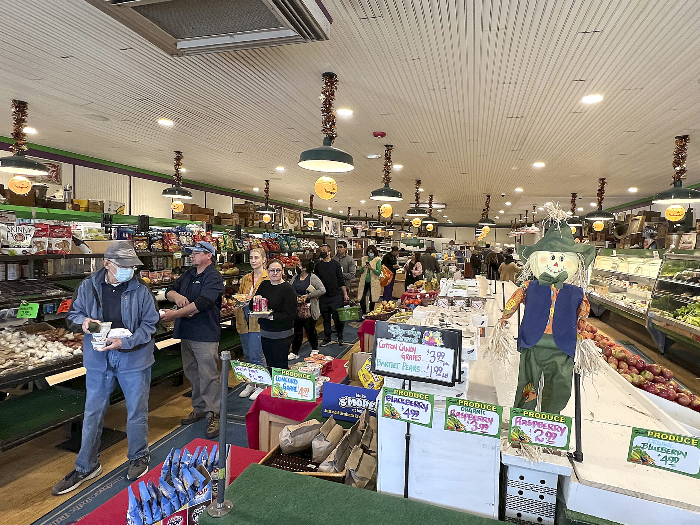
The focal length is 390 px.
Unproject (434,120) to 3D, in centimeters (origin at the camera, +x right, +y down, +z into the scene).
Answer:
(141, -235, 646)

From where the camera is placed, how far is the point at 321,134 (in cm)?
788

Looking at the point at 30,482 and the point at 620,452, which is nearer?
the point at 620,452

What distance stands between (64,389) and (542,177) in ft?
37.6

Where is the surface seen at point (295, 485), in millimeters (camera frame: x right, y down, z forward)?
(-241, 998, 1772)

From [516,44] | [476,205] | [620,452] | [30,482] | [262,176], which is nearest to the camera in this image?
[620,452]

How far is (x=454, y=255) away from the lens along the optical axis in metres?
13.4

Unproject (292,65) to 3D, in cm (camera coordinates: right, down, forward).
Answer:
(-66, -231, 464)

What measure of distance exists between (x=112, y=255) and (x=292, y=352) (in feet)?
12.5

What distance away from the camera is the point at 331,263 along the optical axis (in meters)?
7.11

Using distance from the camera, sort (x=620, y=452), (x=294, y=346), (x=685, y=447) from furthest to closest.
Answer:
(x=294, y=346) > (x=620, y=452) > (x=685, y=447)

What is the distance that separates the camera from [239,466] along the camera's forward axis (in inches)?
88.9

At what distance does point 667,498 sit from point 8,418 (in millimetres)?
4614

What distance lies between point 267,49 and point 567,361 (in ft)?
13.6

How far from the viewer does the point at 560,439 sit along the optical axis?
1.47m

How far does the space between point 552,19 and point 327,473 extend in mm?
4005

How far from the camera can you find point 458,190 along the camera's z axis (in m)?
14.3

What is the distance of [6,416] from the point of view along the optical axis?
353cm

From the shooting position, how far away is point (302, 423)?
2.46 meters

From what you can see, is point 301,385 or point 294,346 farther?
point 294,346

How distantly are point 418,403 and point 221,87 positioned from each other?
5.25 meters

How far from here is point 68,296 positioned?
4.05 m
